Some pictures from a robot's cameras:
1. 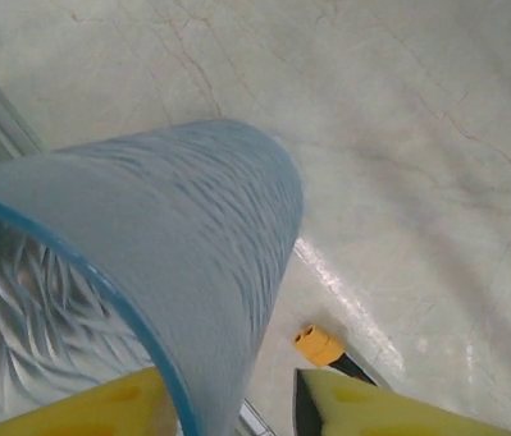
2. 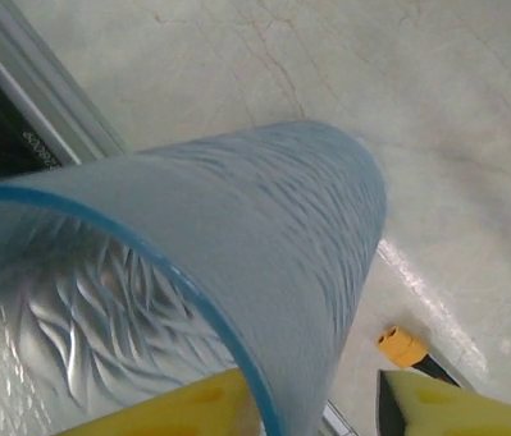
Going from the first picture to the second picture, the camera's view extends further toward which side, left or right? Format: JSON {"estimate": "left"}
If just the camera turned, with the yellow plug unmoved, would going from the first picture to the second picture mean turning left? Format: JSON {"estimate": "yes"}
